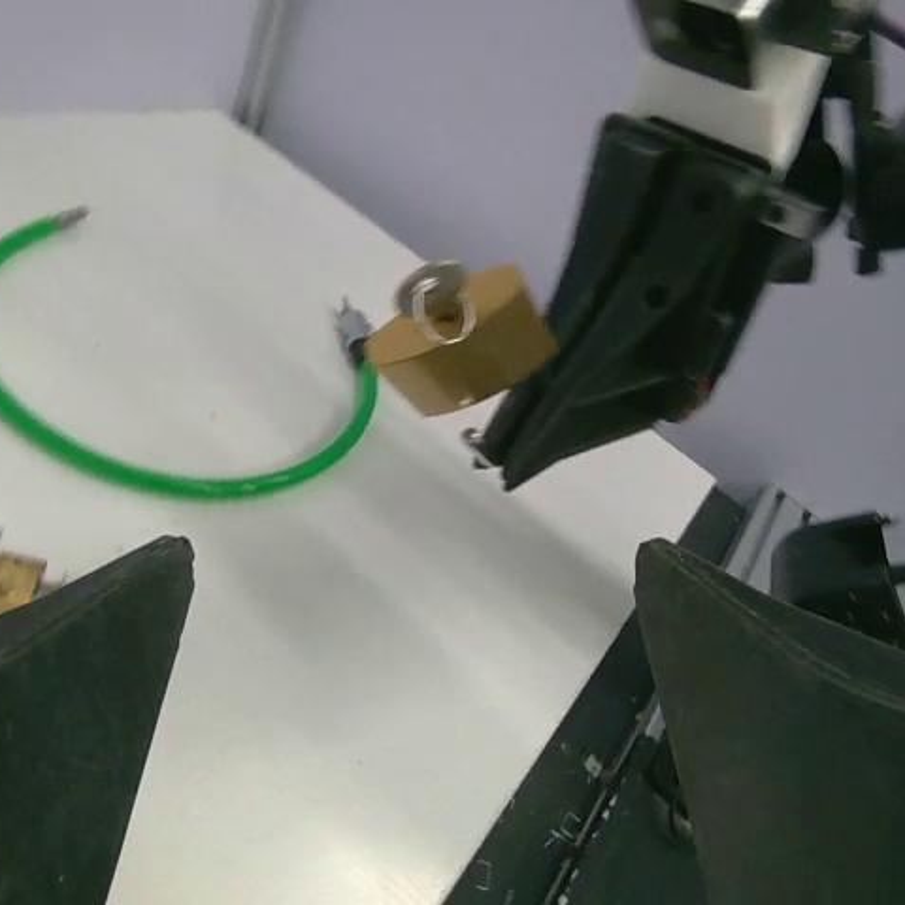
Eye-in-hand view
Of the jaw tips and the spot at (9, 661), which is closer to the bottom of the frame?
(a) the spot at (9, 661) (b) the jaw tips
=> (a)
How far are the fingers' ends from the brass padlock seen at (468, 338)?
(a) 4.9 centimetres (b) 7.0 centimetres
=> (b)
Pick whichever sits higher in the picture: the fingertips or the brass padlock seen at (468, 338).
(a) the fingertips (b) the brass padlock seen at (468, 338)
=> (b)
